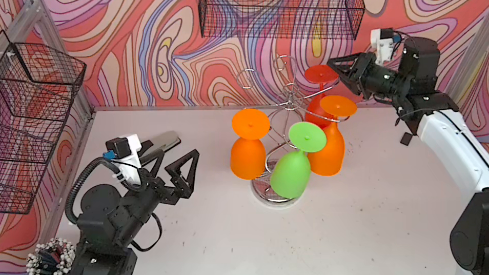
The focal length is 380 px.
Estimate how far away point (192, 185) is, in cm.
67.4
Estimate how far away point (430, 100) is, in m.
0.668
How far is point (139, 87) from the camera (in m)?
1.215
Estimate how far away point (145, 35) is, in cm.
108.2
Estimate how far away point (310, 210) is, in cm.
100.1
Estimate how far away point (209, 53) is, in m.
1.130
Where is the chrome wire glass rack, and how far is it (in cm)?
(279, 74), 119.9 cm
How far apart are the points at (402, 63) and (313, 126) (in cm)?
20.2
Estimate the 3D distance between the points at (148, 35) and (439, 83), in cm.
93.8
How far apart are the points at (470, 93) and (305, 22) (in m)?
0.571
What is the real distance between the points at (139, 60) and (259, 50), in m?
0.366
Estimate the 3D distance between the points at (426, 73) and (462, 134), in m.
0.141
